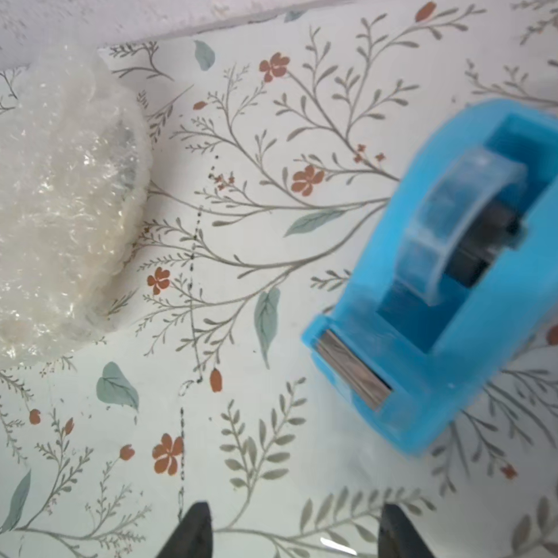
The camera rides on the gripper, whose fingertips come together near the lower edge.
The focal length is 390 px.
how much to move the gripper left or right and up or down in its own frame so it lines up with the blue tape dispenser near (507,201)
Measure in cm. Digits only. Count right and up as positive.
5.8, 6.5
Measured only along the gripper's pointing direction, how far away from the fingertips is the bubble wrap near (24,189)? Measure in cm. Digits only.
13.0
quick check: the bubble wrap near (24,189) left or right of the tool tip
left
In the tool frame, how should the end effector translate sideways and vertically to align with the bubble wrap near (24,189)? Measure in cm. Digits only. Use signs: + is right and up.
-13.4, 5.2
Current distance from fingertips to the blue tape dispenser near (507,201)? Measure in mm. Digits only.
99
